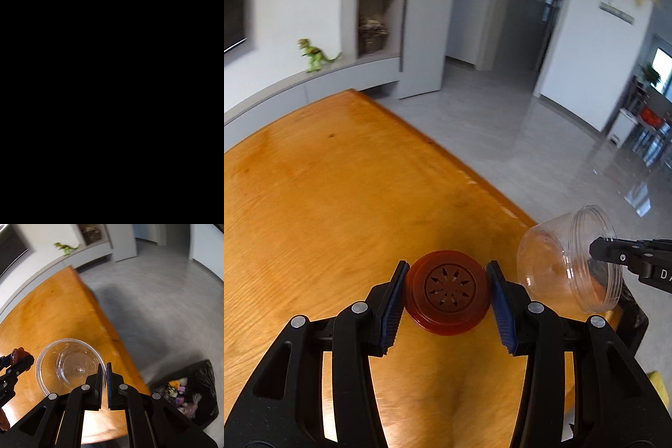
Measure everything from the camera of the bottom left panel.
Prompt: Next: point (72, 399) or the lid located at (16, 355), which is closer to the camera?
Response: point (72, 399)

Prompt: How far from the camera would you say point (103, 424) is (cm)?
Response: 13.9 centimetres

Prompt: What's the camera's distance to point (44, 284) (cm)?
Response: 45.3 centimetres

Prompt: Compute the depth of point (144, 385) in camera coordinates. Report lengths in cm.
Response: 16.4 centimetres

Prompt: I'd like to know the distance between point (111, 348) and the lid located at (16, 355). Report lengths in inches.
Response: 7.1 inches

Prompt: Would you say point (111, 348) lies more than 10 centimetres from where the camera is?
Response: yes

